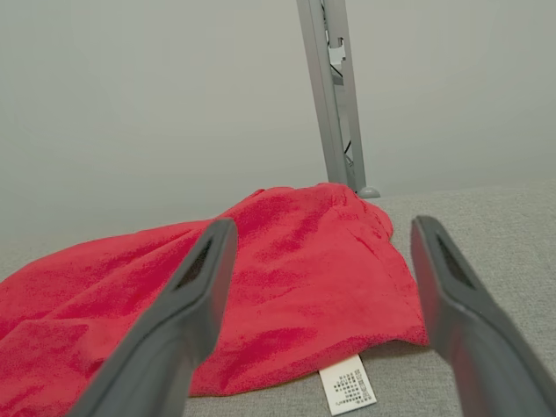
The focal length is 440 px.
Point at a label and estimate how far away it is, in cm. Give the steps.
Pixel: (348, 384)
Endpoints: (339, 362), (354, 409)
Size in the image = √((354 − 339)² + (409 − 362)²) = 49 px
Real size ≈ 2.6 cm
Distance = focal length × real size / size in the image = 440 × 2.6 / 49 = 23.3 cm
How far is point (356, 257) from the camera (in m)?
0.329
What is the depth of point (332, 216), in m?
0.410
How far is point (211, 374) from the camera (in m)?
0.246
